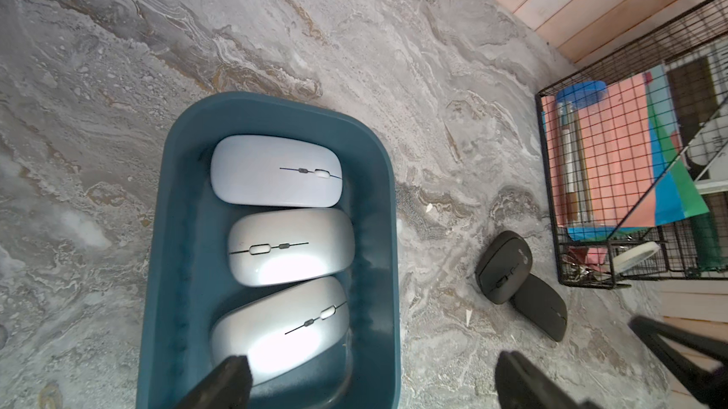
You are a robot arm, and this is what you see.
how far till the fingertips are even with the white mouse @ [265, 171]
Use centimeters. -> 16.2 centimeters.
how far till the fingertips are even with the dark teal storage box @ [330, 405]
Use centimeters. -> 8.6 centimeters.
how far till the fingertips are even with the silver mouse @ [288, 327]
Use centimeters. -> 9.7 centimeters.
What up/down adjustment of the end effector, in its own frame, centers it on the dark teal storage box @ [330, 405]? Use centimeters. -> 17.5 centimeters down.
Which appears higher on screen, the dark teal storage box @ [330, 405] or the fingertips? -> The fingertips.
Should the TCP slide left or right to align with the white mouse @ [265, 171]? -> Left.
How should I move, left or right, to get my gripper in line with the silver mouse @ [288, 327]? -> Left.
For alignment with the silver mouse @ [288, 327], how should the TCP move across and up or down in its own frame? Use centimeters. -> 6.7 centimeters left, 9.7 centimeters down.
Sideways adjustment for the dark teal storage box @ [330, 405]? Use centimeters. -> 3.7 centimeters left.
